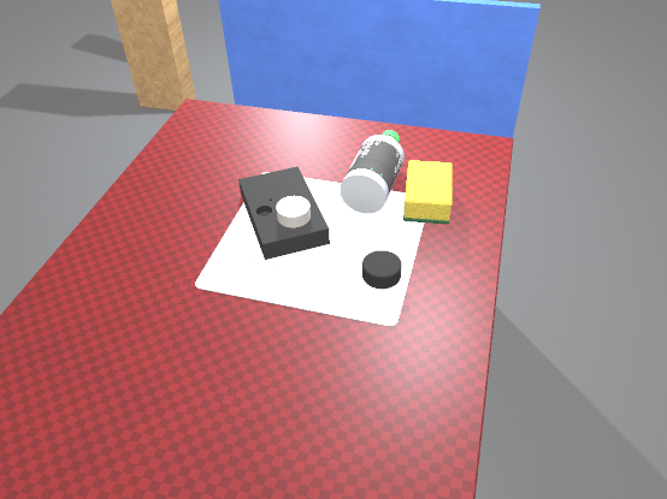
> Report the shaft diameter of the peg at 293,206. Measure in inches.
2
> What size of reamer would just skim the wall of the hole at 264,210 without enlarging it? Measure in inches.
1
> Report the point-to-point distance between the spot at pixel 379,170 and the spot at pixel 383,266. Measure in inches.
6
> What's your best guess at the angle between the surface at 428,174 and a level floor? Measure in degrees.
0
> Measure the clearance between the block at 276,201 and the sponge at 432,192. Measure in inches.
5
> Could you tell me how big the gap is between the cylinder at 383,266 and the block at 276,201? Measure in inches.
3
